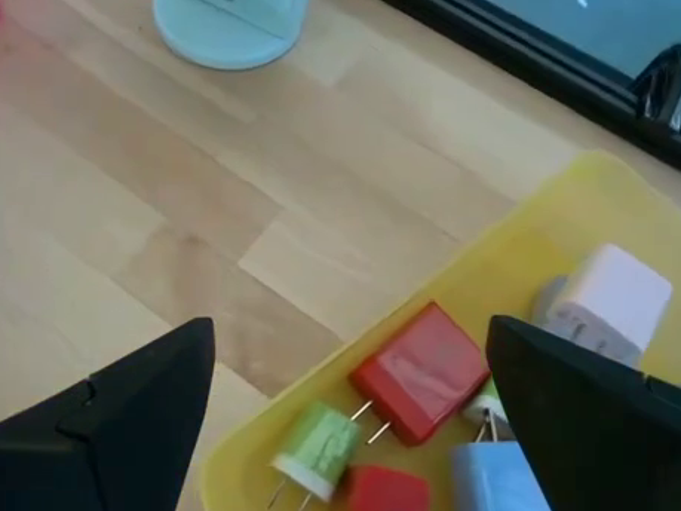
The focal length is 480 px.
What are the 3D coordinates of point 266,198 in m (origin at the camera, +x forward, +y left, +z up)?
(0.288, 0.045, 0.034)

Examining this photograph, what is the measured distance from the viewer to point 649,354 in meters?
0.29

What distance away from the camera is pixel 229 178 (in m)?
0.29

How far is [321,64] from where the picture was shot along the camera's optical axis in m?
0.34

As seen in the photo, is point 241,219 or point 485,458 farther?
point 241,219

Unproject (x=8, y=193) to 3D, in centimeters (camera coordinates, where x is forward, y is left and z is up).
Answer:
(26.2, 18.9, 3.5)

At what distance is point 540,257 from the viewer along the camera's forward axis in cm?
30.2

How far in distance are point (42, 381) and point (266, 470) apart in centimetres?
11.8

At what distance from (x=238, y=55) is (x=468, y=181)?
0.569 feet

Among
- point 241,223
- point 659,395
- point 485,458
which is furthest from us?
point 241,223

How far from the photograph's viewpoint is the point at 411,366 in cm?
23.1

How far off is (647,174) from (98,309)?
36.2 cm

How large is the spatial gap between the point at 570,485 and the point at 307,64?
0.31 meters

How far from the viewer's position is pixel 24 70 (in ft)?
0.98

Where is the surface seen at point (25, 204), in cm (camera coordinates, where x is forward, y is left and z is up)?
(26.2, 17.8, 2.9)

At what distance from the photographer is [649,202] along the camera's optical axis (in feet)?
1.10

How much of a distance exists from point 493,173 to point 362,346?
0.15m

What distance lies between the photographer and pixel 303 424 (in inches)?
8.43

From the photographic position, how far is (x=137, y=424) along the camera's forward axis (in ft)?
0.22

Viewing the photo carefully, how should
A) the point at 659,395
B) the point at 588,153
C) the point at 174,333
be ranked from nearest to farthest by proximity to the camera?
the point at 659,395 → the point at 174,333 → the point at 588,153

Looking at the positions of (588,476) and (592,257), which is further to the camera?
(592,257)

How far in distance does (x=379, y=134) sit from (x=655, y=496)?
280 mm

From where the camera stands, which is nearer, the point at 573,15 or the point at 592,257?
the point at 592,257
